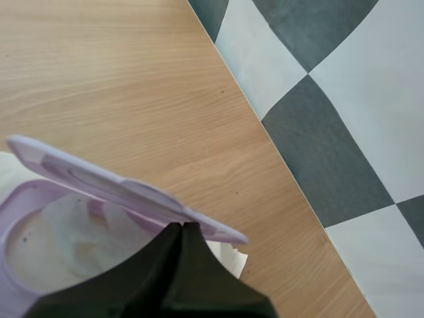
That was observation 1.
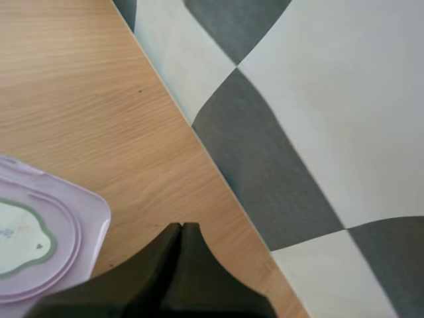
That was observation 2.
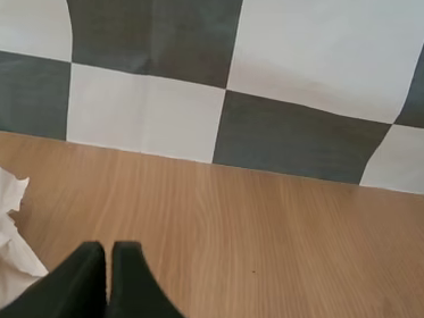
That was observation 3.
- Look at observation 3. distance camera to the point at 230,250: 356 millimetres.
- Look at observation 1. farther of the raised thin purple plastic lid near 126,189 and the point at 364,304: The point at 364,304.
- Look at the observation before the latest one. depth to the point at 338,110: 155 millimetres.
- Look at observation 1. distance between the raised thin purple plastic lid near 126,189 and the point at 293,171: 249 millimetres.
